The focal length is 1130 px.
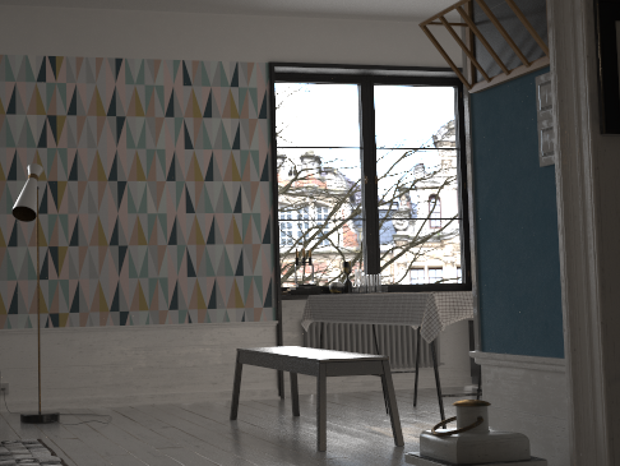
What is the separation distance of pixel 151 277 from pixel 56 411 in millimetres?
1440

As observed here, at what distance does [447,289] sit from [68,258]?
319cm

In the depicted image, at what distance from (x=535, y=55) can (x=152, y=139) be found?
5.58 meters

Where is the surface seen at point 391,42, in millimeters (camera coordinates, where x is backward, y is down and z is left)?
(-9262, -1552, -656)

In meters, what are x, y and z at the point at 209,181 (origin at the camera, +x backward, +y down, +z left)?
(-8.67, -0.39, 0.77)

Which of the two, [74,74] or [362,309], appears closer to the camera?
[362,309]

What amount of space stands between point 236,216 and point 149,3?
5.75ft

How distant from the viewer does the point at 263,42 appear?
8.89m

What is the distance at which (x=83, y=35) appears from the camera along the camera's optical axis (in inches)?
331

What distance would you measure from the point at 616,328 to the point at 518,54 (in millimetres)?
834

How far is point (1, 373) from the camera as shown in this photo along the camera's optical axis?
8041 mm

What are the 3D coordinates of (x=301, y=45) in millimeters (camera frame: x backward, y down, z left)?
(-8993, -1496, 68)

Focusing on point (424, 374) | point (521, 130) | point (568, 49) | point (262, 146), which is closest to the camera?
point (568, 49)

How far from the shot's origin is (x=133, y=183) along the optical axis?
846cm

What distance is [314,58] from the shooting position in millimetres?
9025

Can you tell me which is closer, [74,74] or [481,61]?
[481,61]

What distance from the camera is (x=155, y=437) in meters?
6.43

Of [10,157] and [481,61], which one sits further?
[10,157]

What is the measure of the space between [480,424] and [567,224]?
0.60 meters

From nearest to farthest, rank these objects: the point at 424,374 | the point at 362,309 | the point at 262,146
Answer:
the point at 362,309 → the point at 262,146 → the point at 424,374

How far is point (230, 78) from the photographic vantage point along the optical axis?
346 inches

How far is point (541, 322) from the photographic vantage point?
3272mm

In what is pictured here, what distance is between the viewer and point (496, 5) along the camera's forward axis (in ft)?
11.4
